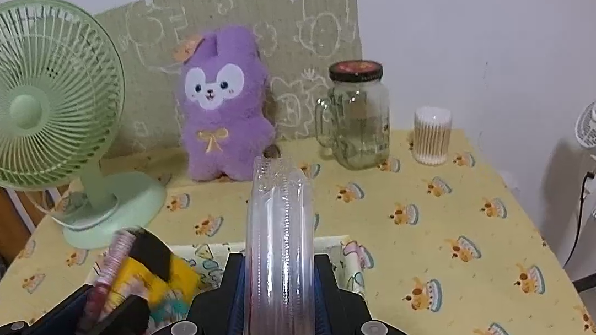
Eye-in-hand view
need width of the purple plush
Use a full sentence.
Edge to edge, the purple plush spans 118 mm.

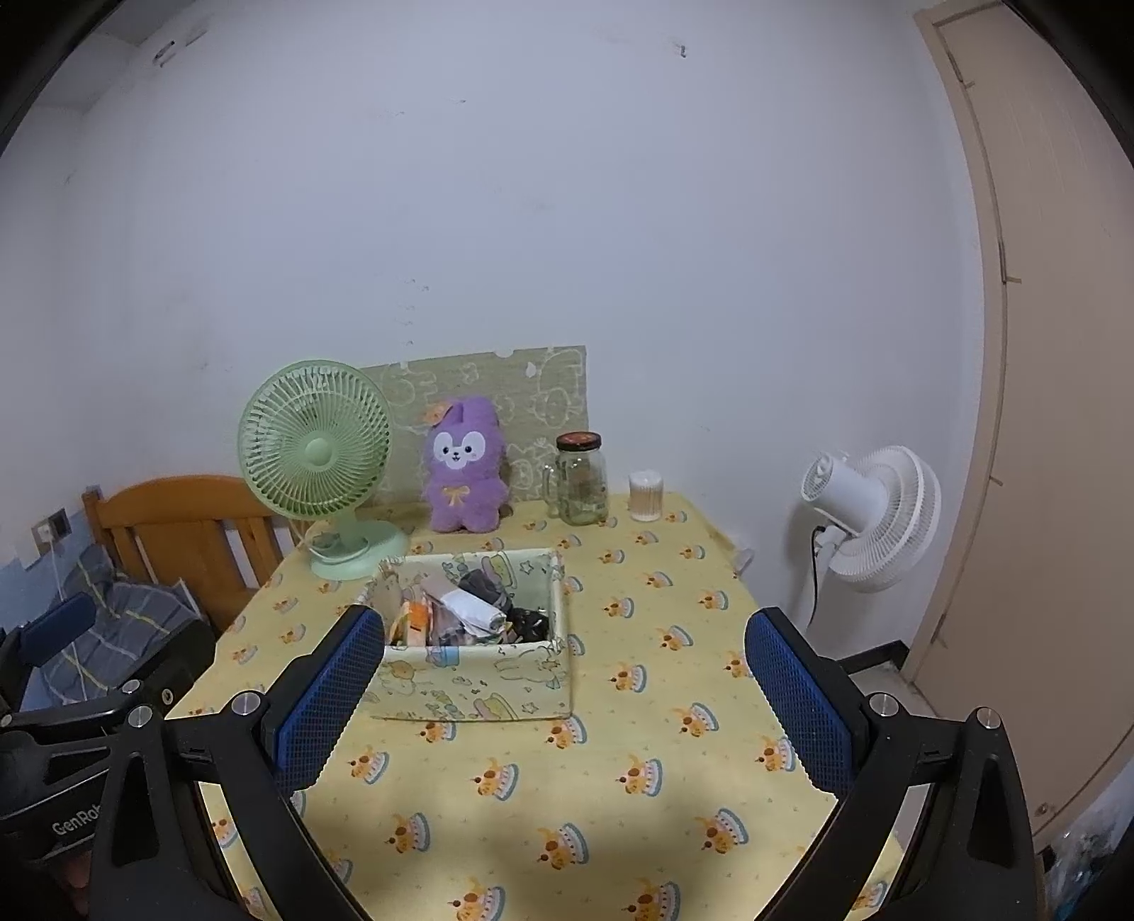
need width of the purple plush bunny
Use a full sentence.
Edge to edge, the purple plush bunny spans 123 mm.

